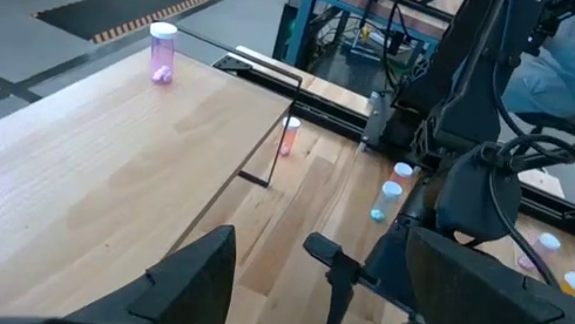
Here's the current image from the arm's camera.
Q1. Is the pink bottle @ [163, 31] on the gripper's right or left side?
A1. Left

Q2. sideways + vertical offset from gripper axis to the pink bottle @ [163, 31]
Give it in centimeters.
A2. 15.0 centimeters left, then 6.6 centimeters up

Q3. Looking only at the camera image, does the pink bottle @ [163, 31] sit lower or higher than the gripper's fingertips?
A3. Higher

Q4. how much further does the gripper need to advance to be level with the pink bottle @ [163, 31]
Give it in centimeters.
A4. Approx. 33.2 centimeters

